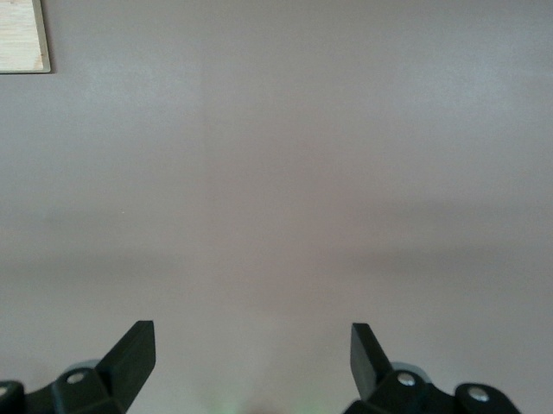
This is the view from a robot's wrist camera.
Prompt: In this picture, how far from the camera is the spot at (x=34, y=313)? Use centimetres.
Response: about 60.5 centimetres

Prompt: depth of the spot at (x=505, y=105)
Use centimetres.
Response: about 50.6 centimetres

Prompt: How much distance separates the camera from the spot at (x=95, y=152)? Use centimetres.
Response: about 53.5 centimetres

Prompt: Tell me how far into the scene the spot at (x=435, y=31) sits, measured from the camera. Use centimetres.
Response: about 48.4 centimetres

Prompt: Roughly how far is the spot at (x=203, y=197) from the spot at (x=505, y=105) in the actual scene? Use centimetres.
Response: about 49.2 centimetres

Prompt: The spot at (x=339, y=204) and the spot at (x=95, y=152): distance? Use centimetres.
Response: about 40.3 centimetres

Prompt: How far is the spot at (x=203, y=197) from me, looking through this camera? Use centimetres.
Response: about 54.9 centimetres

